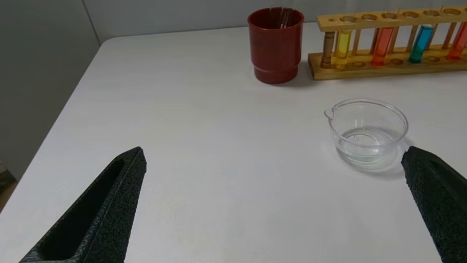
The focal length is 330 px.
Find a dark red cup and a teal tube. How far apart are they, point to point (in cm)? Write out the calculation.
Dark red cup: at (274, 41), depth ≈ 46.1 cm
Teal tube: at (425, 32), depth ≈ 47.0 cm
Offset across the image ≈ 21.7 cm
Depth offset = 47.0 - 46.1 = 0.9 cm
Distance = √(offset across the image² + depth offset²) = √(21.7² + 0.9²) = 21.7 cm
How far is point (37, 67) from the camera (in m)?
0.744
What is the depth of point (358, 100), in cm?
45.2
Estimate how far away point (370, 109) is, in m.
0.452
